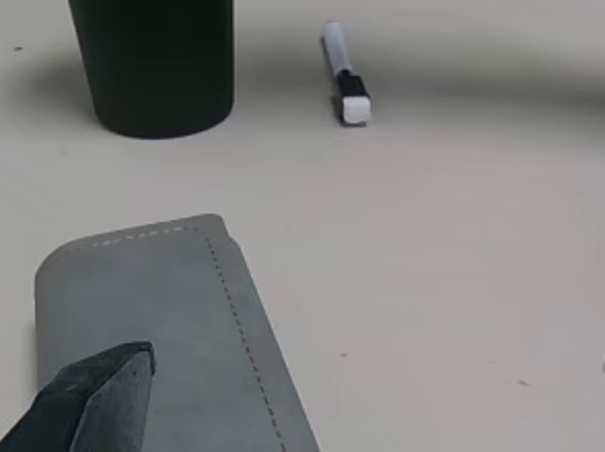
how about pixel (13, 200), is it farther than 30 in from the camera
nope
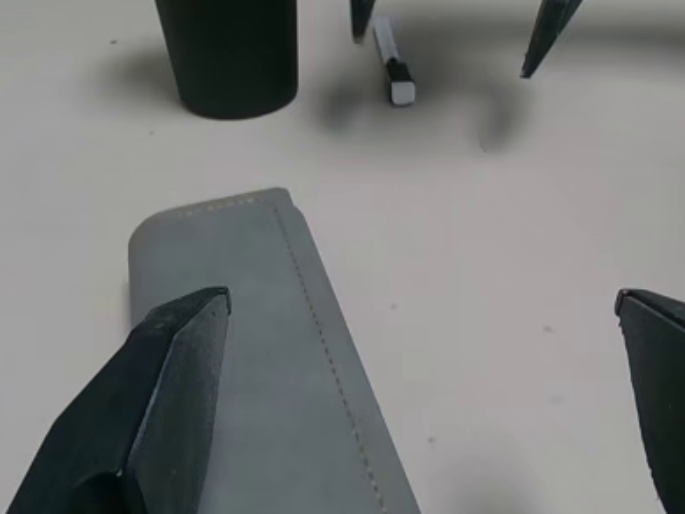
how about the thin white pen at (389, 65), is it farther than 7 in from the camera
yep
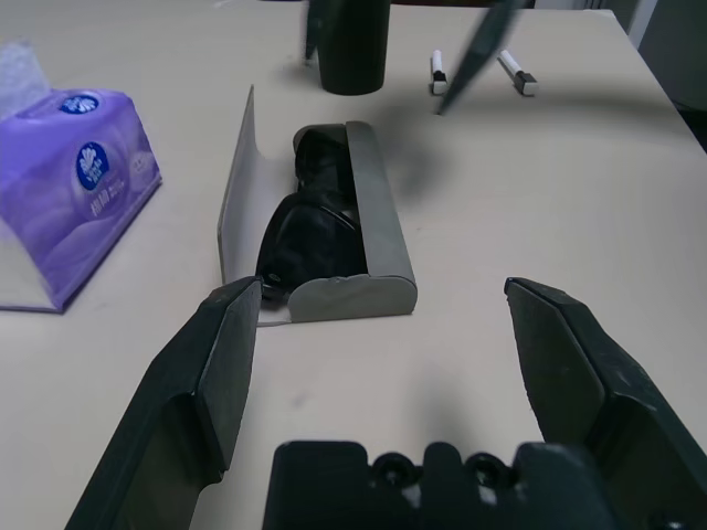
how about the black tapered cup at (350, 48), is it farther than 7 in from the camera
yep
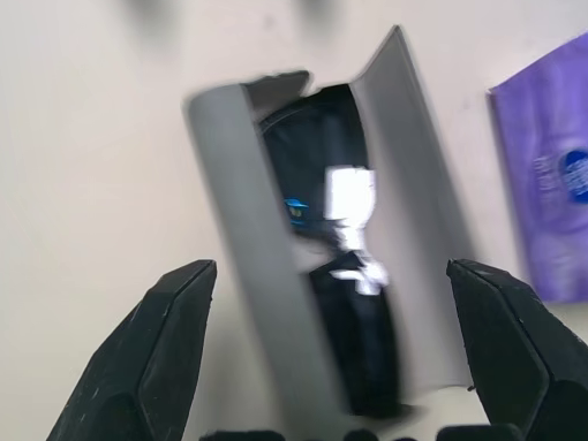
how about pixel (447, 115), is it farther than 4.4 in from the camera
yep
